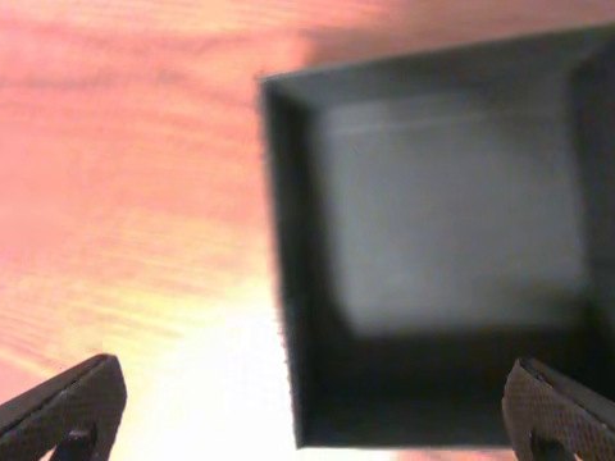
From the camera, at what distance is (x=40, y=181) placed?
33.7 cm

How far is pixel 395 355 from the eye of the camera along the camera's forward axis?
283 mm

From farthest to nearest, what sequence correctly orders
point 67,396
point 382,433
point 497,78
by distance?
point 497,78 → point 382,433 → point 67,396

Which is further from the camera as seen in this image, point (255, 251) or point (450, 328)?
point (255, 251)

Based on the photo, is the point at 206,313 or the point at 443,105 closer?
the point at 443,105

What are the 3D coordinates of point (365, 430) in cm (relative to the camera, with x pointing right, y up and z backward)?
(3.4, -11.6, -24.0)

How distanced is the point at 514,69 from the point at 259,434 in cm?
29.7

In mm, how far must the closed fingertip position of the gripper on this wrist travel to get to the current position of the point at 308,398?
177

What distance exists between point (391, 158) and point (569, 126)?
112 mm

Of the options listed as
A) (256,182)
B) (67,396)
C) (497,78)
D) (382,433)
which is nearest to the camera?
(67,396)

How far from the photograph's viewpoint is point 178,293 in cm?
31.4

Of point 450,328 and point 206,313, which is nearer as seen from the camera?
point 450,328

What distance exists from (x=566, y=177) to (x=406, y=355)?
154 millimetres

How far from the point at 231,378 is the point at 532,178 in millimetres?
249

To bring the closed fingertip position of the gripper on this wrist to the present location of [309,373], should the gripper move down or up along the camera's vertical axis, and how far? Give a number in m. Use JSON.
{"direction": "down", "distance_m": 0.059}

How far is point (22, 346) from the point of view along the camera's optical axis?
0.343 metres

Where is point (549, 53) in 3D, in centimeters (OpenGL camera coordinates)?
(13.2, 9.7, -22.6)

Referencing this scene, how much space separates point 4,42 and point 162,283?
0.242m

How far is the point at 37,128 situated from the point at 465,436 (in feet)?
1.247

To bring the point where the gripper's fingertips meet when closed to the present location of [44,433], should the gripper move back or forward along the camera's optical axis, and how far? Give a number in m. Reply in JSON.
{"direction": "back", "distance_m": 0.026}

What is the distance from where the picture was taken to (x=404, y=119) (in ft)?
0.917

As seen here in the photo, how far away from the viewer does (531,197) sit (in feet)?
0.868

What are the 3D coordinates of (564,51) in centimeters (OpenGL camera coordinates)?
(14.1, 9.8, -22.5)

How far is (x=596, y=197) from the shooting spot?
239 millimetres

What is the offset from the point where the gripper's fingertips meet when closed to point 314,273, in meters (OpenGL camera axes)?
(0.005, 0.004, -0.196)

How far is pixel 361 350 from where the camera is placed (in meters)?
0.288

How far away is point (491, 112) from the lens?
10.57 inches
